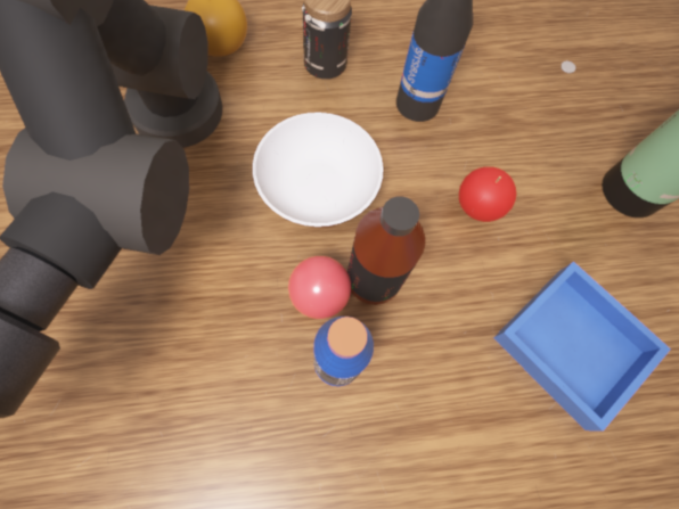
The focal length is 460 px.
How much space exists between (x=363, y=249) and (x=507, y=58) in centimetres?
43.0

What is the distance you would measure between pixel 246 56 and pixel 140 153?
38.2 centimetres

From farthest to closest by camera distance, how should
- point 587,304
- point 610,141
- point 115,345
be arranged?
point 610,141
point 587,304
point 115,345

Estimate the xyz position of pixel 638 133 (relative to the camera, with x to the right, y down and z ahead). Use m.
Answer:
(0.401, -0.162, 0.620)

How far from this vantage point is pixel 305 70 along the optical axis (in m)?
0.628

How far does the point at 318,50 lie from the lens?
1.875 feet

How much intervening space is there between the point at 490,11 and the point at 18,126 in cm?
67.2

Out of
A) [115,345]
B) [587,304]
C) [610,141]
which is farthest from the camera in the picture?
[610,141]

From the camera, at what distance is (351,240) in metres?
0.544

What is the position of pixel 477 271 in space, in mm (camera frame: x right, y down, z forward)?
(162, 20, 539)

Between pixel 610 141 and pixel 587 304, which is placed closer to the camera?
pixel 587 304

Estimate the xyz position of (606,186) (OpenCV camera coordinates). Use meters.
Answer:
(0.334, -0.086, 0.577)

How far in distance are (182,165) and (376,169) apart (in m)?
0.244

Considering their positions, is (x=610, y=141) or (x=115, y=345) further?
(x=610, y=141)

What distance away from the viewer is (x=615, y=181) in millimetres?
560

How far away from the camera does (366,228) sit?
1.318 ft

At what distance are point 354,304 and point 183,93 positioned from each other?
295mm

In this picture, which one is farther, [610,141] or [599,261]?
[610,141]

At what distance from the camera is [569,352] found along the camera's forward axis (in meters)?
0.508

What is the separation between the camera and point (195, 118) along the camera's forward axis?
0.550 meters

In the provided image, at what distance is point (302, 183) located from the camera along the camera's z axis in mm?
562

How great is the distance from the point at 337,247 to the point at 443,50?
0.802 feet

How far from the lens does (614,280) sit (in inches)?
21.41
